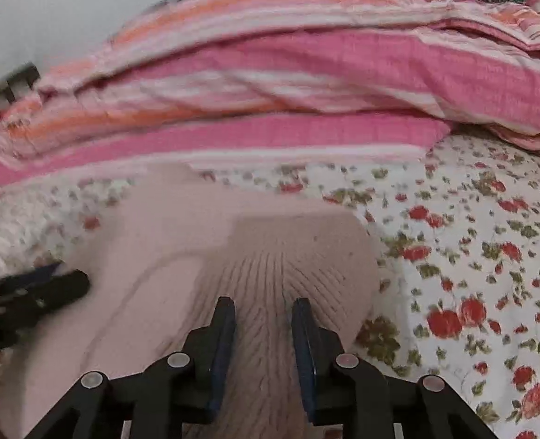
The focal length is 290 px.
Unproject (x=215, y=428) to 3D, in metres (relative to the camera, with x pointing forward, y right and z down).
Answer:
(0.083, -0.020, 0.076)

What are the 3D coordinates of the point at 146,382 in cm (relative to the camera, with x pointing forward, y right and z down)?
(6.3, -3.3, 4.4)

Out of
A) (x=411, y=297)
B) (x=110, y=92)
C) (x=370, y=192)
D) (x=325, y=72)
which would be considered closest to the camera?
(x=411, y=297)

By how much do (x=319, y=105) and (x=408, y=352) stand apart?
295 millimetres

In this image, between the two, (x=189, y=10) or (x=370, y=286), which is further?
(x=189, y=10)

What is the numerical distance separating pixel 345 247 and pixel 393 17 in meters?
0.282

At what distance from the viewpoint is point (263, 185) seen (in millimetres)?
293

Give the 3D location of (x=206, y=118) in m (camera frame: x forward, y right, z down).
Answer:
(0.404, -0.094, -0.152)

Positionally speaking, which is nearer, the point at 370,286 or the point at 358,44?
the point at 370,286

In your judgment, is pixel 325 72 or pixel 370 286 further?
pixel 325 72

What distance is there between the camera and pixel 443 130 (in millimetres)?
298

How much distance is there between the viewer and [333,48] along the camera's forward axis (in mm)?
276

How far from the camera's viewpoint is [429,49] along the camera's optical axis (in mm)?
241

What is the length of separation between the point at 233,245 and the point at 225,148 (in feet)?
0.685

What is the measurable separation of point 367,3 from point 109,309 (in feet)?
1.305

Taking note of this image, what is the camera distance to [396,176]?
262 mm

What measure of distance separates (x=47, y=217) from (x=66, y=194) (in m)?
0.060

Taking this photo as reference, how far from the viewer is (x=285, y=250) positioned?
0.530 feet

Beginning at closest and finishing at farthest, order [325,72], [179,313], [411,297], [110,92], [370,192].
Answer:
[179,313], [411,297], [370,192], [325,72], [110,92]

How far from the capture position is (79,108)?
1.424 ft

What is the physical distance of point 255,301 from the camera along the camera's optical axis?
0.134 meters

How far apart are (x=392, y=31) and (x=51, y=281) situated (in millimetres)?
388

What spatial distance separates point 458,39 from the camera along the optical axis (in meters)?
0.228
